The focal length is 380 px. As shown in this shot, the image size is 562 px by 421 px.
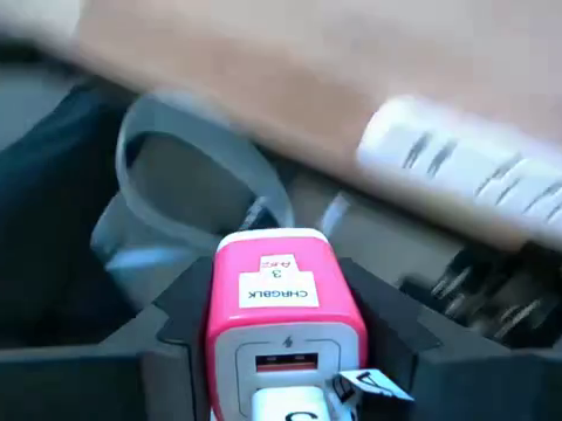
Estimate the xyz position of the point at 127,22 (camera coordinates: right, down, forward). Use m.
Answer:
(-0.101, -0.124, 0.242)

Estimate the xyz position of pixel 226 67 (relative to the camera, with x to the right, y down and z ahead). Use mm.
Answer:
(-36, -94, 247)

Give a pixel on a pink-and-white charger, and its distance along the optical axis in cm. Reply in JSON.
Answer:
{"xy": [286, 306], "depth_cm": 7.3}

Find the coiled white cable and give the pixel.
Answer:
(290, 405)

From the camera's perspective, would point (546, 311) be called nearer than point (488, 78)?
No

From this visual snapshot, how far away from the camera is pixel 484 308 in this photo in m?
0.288

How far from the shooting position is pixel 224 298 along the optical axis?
76 mm

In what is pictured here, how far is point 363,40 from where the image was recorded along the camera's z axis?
23.6 centimetres

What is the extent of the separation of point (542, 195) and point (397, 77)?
10.5cm

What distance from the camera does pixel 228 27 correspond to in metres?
0.239

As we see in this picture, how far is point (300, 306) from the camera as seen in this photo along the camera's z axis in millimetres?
73

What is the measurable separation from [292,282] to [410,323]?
24 millimetres

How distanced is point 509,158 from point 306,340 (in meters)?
0.196

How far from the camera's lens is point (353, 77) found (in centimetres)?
24.3

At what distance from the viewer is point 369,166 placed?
25.0cm

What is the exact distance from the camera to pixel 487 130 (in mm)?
218

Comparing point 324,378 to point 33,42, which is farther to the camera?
point 33,42

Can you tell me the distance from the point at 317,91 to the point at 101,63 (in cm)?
14.9
